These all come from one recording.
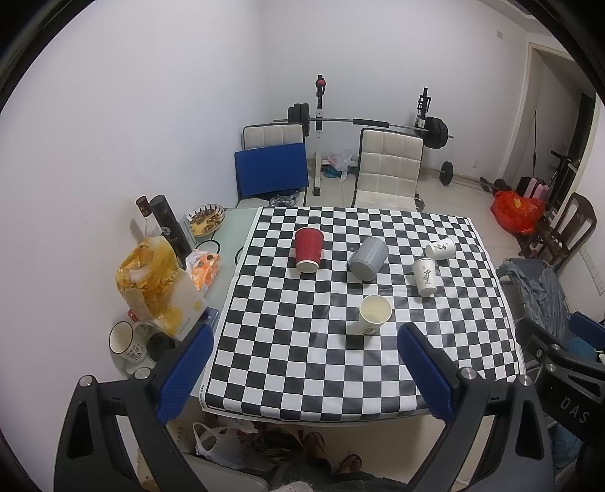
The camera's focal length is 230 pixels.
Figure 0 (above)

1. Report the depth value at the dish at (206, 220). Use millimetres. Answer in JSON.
{"estimate_mm": 836}
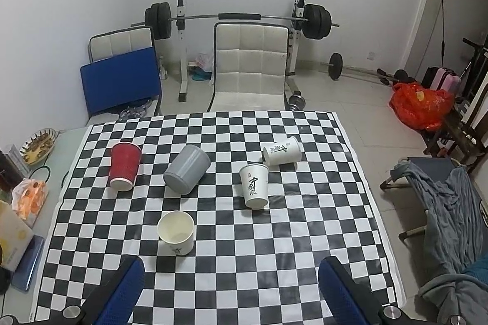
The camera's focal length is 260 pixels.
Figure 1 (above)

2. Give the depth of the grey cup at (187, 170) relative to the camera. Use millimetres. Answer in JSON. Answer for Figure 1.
{"estimate_mm": 609}
